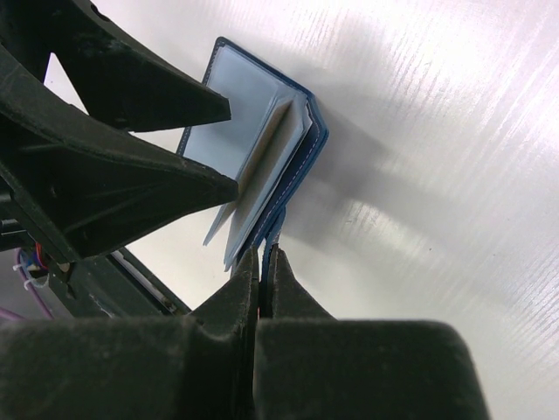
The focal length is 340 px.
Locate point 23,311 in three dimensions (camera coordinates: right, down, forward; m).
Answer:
(-0.410, 0.158, 0.537)

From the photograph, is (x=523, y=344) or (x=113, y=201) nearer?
(x=113, y=201)

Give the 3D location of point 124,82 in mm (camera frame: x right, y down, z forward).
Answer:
(-83, -68, 179)

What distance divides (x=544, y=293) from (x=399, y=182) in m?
0.088

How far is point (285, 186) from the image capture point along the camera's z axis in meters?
0.159

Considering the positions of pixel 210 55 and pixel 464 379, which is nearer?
pixel 464 379

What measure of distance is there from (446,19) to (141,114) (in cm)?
16.8

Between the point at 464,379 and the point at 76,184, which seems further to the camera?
the point at 76,184

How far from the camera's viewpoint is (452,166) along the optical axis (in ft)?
0.577

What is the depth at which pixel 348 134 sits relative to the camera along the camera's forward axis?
0.662ft

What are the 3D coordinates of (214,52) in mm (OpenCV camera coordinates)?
(-47, -112, 240)

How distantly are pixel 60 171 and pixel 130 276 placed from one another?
26.3 centimetres

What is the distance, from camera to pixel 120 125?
197 mm

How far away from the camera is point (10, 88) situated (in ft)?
0.313

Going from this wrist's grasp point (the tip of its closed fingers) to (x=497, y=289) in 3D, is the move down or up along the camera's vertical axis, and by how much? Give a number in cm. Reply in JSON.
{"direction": "down", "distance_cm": 2.0}

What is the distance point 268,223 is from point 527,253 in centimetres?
12.8

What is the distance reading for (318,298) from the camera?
0.237 metres

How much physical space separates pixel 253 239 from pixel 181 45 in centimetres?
17.6

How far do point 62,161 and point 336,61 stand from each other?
0.150 m

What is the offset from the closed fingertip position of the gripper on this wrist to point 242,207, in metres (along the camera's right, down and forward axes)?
(-0.017, -0.022, 0.049)

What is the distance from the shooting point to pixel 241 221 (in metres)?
0.182

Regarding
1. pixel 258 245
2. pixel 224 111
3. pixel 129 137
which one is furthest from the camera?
pixel 224 111

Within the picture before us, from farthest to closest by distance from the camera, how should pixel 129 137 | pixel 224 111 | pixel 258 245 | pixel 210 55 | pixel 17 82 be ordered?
pixel 210 55, pixel 224 111, pixel 258 245, pixel 129 137, pixel 17 82

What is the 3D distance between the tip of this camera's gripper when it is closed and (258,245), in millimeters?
23

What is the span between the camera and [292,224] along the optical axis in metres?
0.233

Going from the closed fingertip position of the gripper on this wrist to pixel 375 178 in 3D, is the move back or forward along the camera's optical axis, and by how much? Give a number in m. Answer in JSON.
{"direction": "forward", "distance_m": 0.050}

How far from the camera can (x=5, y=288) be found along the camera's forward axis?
55.7cm
